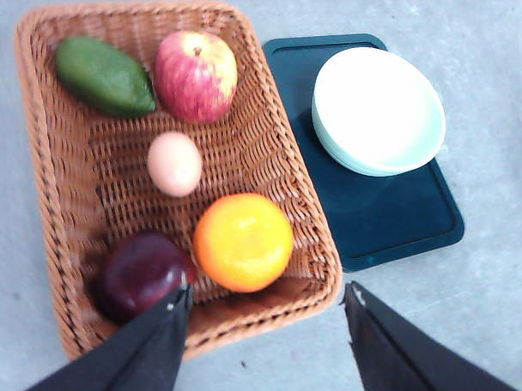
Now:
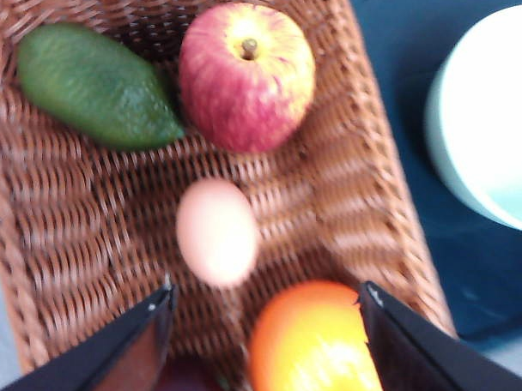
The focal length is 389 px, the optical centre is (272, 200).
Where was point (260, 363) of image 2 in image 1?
[201, 231]
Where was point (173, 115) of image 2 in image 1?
[149, 92]
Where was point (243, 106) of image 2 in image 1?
[193, 78]
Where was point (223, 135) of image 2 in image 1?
[181, 99]
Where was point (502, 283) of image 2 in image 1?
[375, 225]
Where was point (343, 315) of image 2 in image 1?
[255, 200]
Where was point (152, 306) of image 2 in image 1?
on the gripper
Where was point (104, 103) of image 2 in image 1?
[108, 76]
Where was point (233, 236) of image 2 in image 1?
[185, 159]
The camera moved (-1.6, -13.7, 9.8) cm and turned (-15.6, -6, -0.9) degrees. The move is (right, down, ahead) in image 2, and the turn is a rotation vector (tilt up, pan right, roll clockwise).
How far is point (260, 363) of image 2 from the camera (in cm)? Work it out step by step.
Same point in image 1: (201, 231)
Lens distortion: small
Without the rotation = (201, 231) rotated by (15.6, 6, 0.9) degrees = (242, 123)
Shift in y = 123 - 363 = -240 px
Pixels from centre = 123 - 200 = -77 px
Depth = (focal length * move down - pixels from centre * move ahead) / shift = (389 * (-13.7) - (-77) * 9.8) / (-240) = (-5329.3 - (-754.6)) / (-240) = -4574.7 / (-240) = 19.1 cm
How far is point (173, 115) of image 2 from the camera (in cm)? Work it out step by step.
Same point in image 1: (149, 92)
Lens distortion: small
Without the rotation = (149, 92) rotated by (15.6, 6, 0.9) degrees = (183, -31)
Shift in y = -31 - 115 = -146 px
Pixels from centre = -31 - 200 = -231 px
Depth = (focal length * move down - pixels from centre * move ahead) / shift = (389 * (-13.7) - (-231) * 9.8) / (-146) = (-5329.3 - (-2263.8)) / (-146) = -3065.5 / (-146) = 21.0 cm
